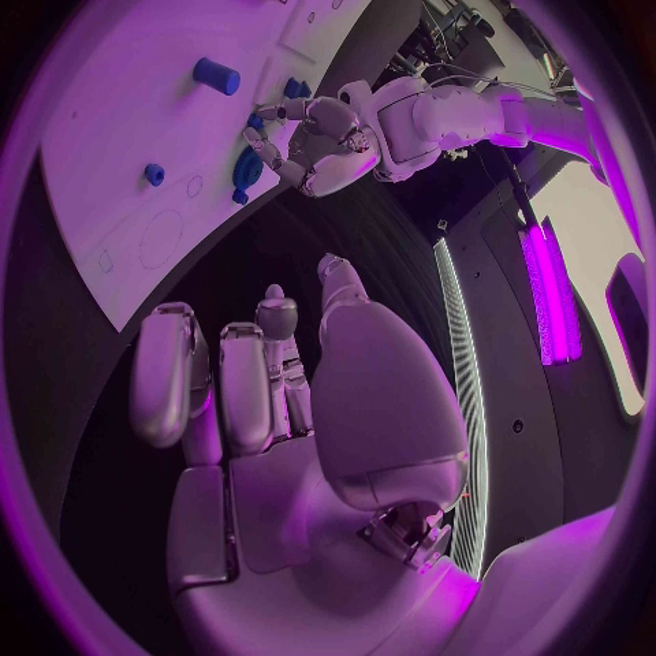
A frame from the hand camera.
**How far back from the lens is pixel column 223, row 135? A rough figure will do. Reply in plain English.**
From where the picture was taken, pixel column 223, row 135 is about 6 inches away.

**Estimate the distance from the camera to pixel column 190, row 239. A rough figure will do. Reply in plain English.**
The distance between the camera and pixel column 190, row 239 comes out to 8 inches.

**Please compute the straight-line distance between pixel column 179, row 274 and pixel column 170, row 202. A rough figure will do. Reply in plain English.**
The distance from pixel column 179, row 274 to pixel column 170, row 202 is 5 inches.

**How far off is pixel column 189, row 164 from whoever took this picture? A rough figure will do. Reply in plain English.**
Pixel column 189, row 164 appears at a camera distance of 5 inches.

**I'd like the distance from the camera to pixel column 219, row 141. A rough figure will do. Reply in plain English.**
Pixel column 219, row 141 appears at a camera distance of 6 inches.

